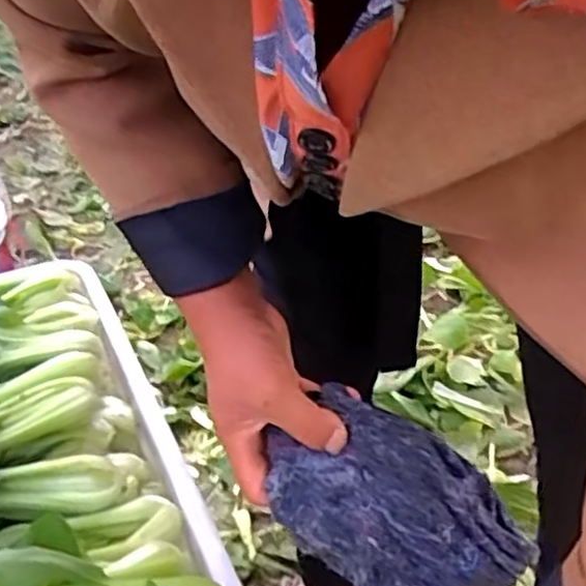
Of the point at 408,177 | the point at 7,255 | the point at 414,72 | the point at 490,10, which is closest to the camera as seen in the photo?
the point at 490,10

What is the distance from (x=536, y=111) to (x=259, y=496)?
0.281 meters

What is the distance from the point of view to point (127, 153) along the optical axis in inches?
15.84

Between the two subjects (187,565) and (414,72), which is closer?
(414,72)

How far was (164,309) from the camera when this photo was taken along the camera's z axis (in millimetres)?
1342

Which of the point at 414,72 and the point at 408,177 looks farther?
the point at 408,177

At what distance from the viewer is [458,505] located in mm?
405

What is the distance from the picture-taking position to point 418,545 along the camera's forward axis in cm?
39.8

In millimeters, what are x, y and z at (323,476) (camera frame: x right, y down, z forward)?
(17, 100, 407)

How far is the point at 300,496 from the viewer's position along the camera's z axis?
1.333ft

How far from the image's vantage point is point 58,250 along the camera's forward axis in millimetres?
1536

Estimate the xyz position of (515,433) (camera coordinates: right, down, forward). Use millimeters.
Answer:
(310, 196, 1049)

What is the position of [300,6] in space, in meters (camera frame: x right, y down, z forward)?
(0.002, -0.087, 0.222)

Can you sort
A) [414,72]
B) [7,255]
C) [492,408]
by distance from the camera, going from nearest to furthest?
[414,72], [492,408], [7,255]

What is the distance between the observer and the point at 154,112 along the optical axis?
39.3cm

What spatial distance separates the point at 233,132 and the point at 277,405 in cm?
16.0

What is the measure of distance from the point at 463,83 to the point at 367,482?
0.239 metres

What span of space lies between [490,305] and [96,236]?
2.763 ft

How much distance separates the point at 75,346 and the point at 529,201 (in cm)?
48.7

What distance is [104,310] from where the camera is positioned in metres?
0.763

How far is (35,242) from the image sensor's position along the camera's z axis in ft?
4.921

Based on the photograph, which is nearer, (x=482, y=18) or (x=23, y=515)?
(x=482, y=18)

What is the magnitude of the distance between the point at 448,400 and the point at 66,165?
1.176 metres
